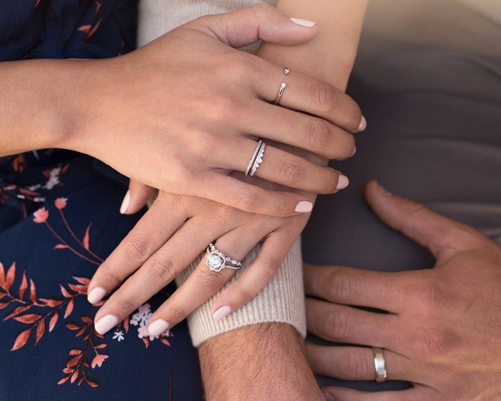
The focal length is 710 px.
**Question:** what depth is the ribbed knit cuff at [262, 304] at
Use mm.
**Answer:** Around 421 millimeters.

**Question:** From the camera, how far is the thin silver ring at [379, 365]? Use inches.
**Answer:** Around 17.5 inches.

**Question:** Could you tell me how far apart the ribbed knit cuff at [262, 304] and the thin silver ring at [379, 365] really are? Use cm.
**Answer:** Around 8.7 centimeters.

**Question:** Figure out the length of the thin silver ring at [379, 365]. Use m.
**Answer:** Around 0.022 meters.

